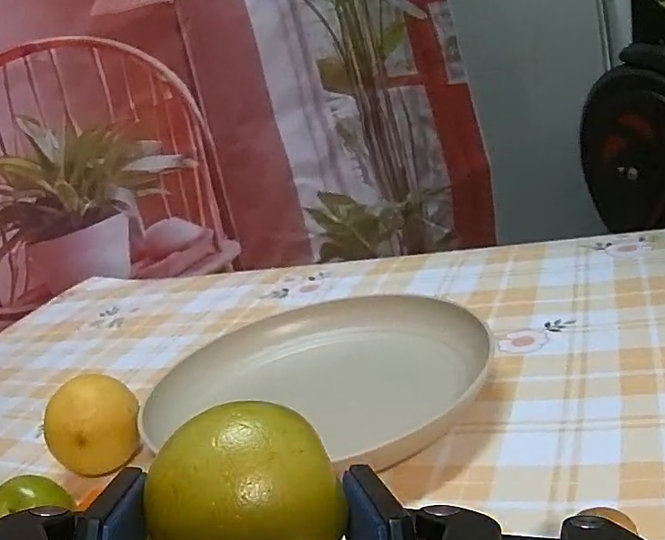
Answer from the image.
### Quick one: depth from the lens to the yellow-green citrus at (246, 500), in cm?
I'd say 11.7 centimeters.

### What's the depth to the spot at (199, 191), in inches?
The camera is 35.9 inches from the spot at (199, 191).

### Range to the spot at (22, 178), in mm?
It's roughly 770 millimeters from the lens.

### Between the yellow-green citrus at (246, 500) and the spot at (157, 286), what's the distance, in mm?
Approximately 592 millimeters.

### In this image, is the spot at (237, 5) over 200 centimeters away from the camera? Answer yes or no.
no

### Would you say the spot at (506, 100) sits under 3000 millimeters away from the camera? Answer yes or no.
yes

